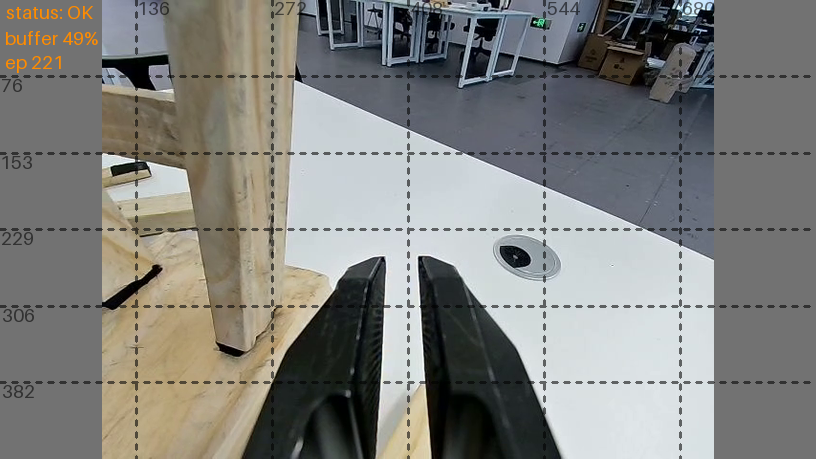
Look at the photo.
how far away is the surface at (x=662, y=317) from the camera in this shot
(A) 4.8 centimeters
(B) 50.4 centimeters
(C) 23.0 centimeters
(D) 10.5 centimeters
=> (C)
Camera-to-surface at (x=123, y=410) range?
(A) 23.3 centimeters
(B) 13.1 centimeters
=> (B)
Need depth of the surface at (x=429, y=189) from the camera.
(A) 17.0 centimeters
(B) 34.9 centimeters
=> (B)
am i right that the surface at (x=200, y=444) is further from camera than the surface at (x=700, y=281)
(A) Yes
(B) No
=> (B)
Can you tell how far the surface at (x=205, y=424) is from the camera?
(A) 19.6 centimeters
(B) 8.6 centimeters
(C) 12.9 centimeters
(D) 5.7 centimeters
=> (C)
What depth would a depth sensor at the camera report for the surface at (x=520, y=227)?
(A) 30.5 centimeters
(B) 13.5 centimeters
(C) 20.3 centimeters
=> (A)
